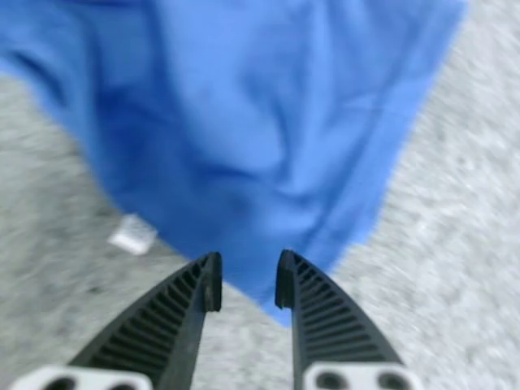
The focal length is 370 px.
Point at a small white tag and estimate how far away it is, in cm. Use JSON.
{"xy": [132, 235], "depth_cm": 16.9}
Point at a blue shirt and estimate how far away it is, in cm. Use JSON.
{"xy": [243, 122], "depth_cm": 17.4}
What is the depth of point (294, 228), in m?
0.169
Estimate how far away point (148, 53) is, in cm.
17.9
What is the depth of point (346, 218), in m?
0.170
